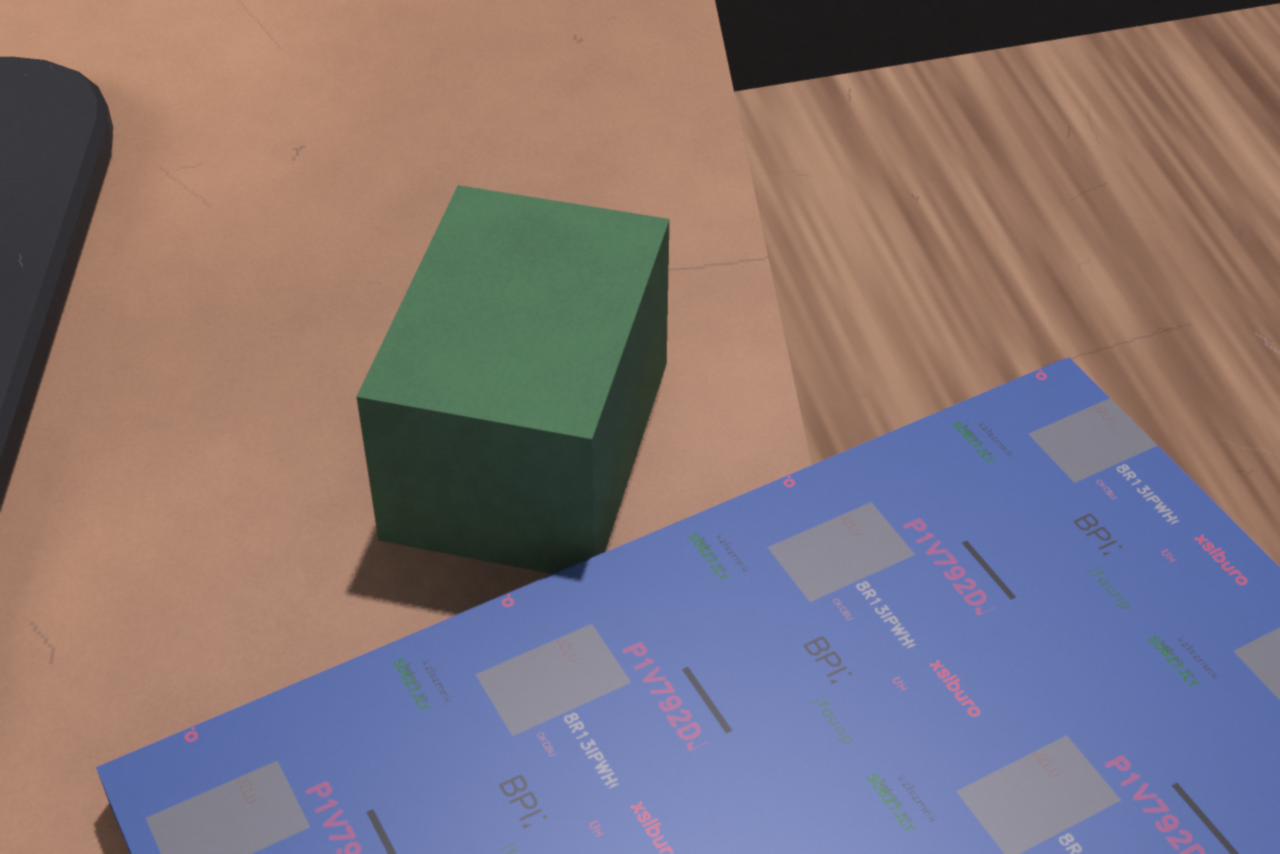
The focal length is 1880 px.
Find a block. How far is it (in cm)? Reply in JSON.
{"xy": [517, 380], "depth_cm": 32.5}
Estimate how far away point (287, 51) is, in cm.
45.5
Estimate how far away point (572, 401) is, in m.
0.321
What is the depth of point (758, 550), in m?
0.334
